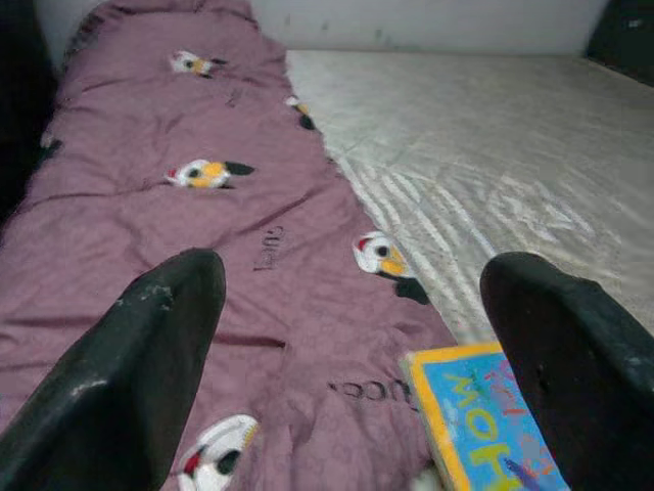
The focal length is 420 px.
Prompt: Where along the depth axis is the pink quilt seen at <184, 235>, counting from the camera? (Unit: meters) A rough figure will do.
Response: 0.55 m.

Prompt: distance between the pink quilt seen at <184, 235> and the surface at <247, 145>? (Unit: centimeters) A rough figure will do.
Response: 27 cm.

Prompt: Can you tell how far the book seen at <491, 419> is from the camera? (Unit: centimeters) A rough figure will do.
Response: 39 cm.

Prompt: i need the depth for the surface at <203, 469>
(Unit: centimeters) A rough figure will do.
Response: 33 cm.

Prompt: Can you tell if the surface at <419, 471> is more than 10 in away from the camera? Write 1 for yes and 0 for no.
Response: 1

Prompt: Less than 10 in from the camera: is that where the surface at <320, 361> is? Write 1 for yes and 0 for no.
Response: 0

